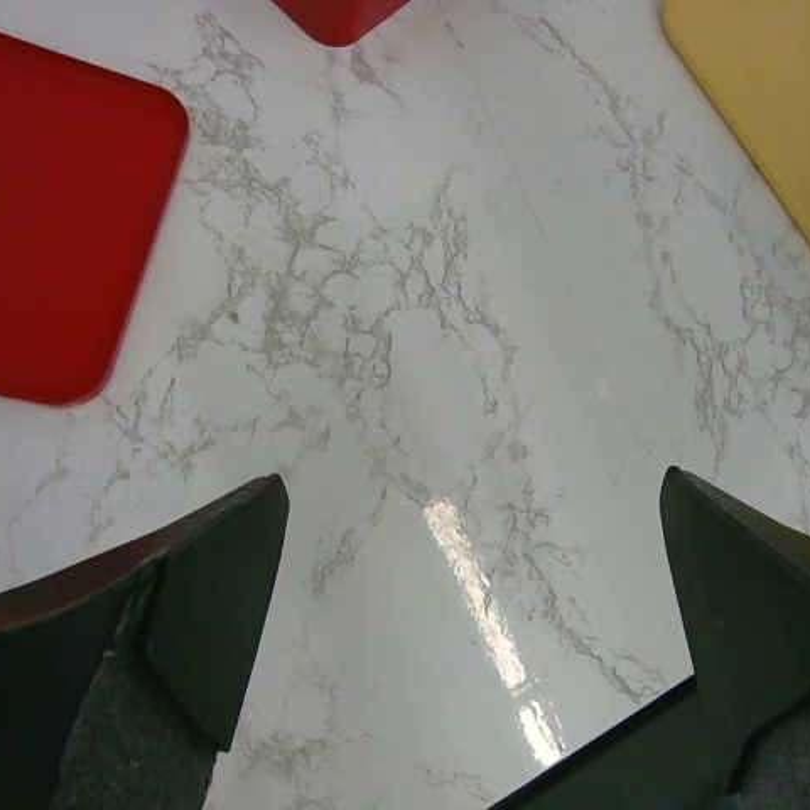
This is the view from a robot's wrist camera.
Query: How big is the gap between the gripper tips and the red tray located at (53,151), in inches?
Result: 13.1
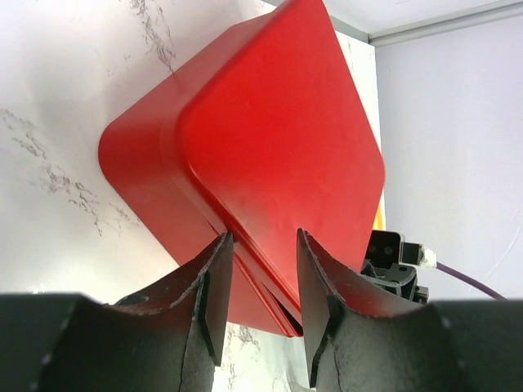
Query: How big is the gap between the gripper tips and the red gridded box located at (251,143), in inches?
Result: 1.8
